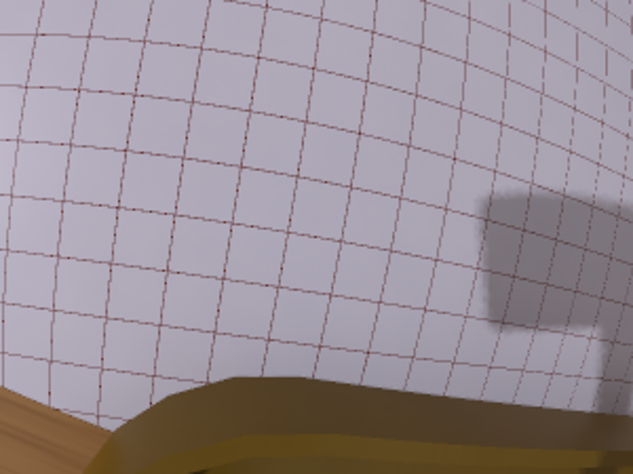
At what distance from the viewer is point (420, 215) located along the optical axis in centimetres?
12.2

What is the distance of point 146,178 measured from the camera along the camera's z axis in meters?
0.105

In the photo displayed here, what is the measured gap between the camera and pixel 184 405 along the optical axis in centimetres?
10.3

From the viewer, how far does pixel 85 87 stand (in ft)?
0.325
